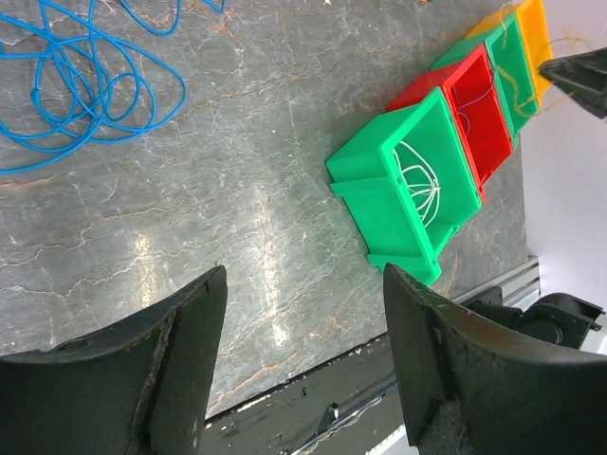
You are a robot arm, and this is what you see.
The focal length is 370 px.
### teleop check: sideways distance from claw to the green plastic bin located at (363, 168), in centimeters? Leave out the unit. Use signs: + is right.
+5.1

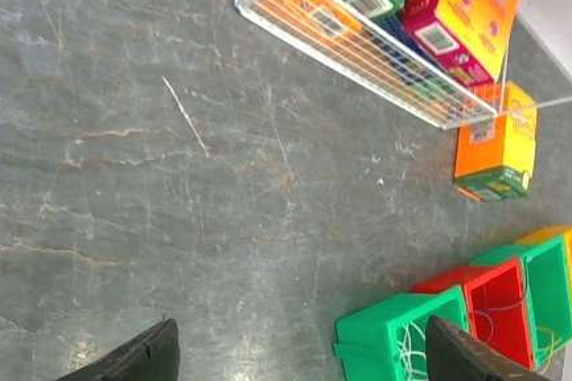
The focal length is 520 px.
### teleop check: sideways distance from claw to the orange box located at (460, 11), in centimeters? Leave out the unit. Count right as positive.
+14.0

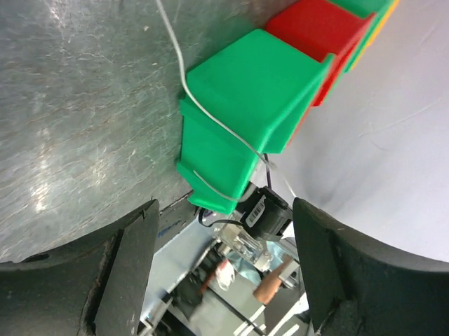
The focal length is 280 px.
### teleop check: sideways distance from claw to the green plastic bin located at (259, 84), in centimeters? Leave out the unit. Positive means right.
+2.6

